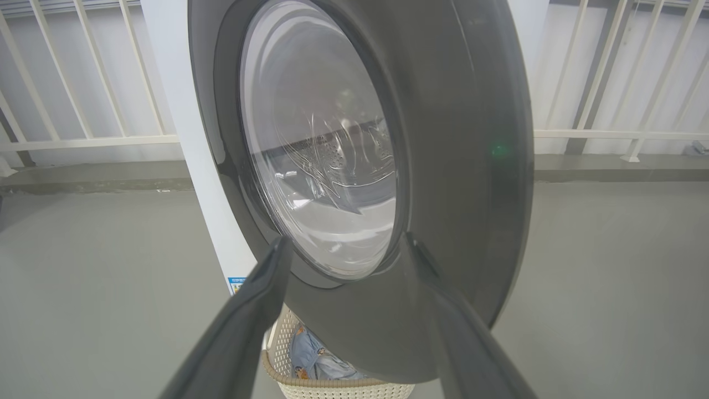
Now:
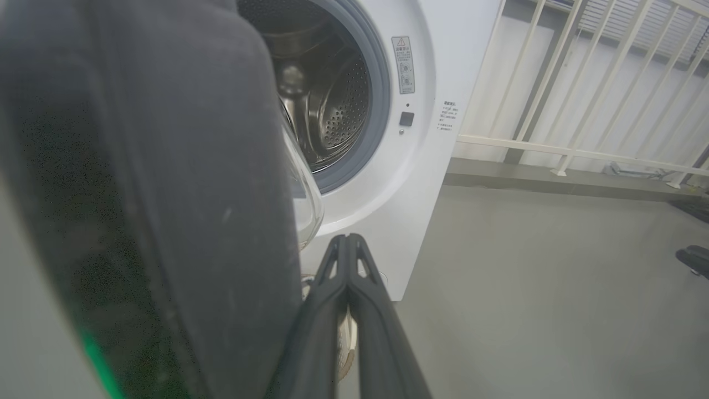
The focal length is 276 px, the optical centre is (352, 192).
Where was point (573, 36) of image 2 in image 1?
[629, 11]
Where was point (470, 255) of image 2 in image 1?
[538, 254]
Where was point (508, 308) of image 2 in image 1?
[586, 307]
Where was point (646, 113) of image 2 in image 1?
out of view
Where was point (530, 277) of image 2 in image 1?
[608, 273]
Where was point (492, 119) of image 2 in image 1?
[547, 110]
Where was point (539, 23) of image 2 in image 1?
[590, 5]
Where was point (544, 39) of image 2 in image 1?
[597, 20]
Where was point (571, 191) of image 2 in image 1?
[648, 178]
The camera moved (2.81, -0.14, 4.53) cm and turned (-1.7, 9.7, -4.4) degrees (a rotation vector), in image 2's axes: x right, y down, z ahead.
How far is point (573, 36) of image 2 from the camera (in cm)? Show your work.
Same point in image 1: (629, 11)
Lens distortion: too large to triangulate
Estimated depth ≈ 116.5 cm
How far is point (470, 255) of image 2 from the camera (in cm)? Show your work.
Same point in image 1: (538, 254)
Lens distortion: small
Corrected for the turn = (538, 254) rotated by (1.7, -9.7, 4.4) degrees = (471, 251)
Disparity in y = 251 − 255 = -4 px, too small to triangulate
Estimated depth ≈ 89.4 cm
